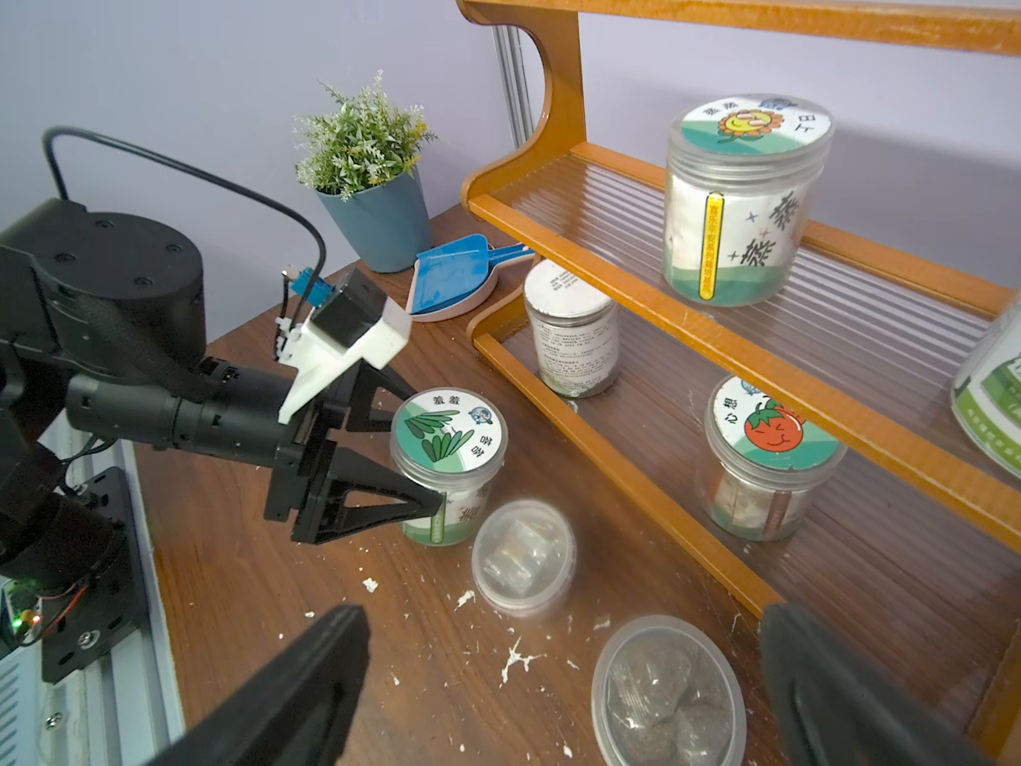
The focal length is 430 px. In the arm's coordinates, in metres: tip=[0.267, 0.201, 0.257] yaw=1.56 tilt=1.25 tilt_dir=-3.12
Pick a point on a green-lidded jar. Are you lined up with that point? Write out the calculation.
Green-lidded jar: pixel (447, 429)
Going straight down, the gripper lands: below the image
Error right in the image ~ -0.084 m
Error up in the image ~ 0.173 m
Image right, in the arm's axes = (cos(yaw), sin(yaw)) = (cos(1.56), sin(1.56)) = (0.011, 1.000)
Image up, in the arm's axes = (-sin(yaw), cos(yaw)) = (-1.000, 0.011)
Move = error right * image right + error up * image up = -0.084 * (0.011, 1.000) + 0.173 * (-1.000, 0.011) = (-0.174, -0.082) m
Goal = tip + move = (0.267, 0.201) + (-0.174, -0.082) = (0.093, 0.119) m
Length of the move = sqrt((-0.174)**2 + (-0.082)**2) = 0.192 m
Lined up (within 0.02 m)? 0.192 >= 0.02, so no
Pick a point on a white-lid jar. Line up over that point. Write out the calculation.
White-lid jar: pixel (745, 145)
Going straight down, the gripper lands: below the image
Error right in the image ~ 0.109 m
Error up in the image ~ 0.205 m
Image right, in the arm's axes = (cos(yaw), sin(yaw)) = (cos(1.56), sin(1.56)) = (0.011, 1.000)
Image up, in the arm's axes = (-sin(yaw), cos(yaw)) = (-1.000, 0.011)
Move = error right * image right + error up * image up = 0.109 * (0.011, 1.000) + 0.205 * (-1.000, 0.011) = (-0.204, 0.111) m
Goal = tip + move = (0.267, 0.201) + (-0.204, 0.111) = (0.063, 0.312) m
Length of the move = sqrt((-0.204)**2 + 0.111**2) = 0.232 m
Already lined up (within 0.02 m)? 0.232 >= 0.02, so no
